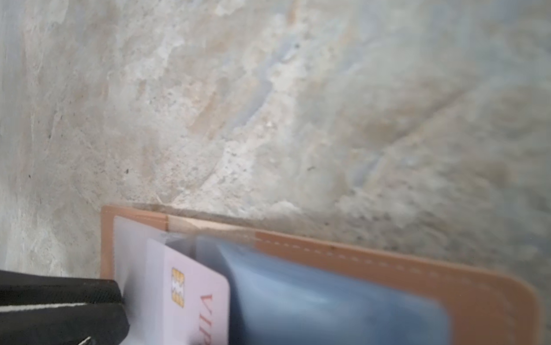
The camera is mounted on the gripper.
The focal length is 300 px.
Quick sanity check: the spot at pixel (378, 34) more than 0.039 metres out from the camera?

Yes.

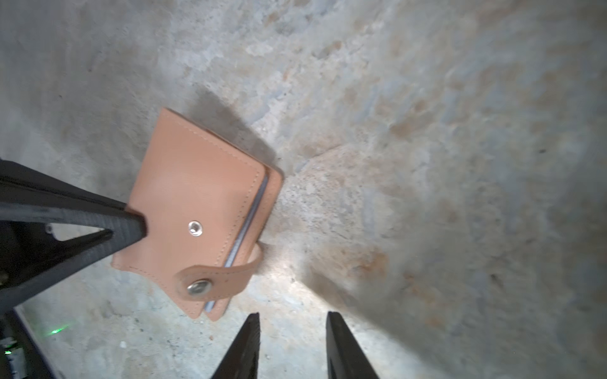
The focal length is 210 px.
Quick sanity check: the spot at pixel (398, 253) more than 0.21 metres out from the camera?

No.

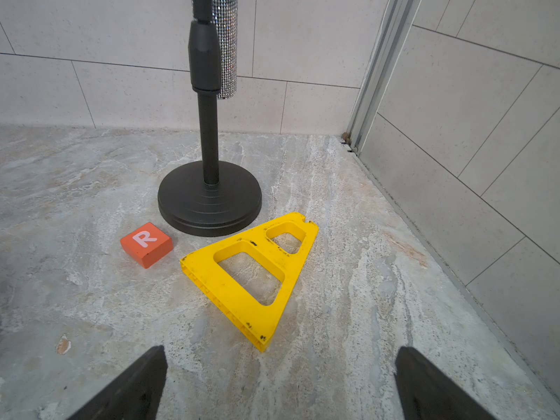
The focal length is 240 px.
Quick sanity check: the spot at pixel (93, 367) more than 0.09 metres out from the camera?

Yes.

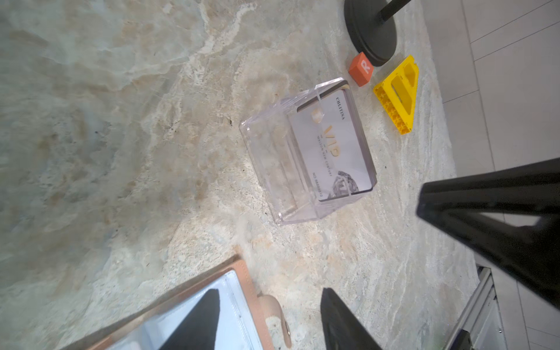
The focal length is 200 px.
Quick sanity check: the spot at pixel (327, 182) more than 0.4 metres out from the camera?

No.

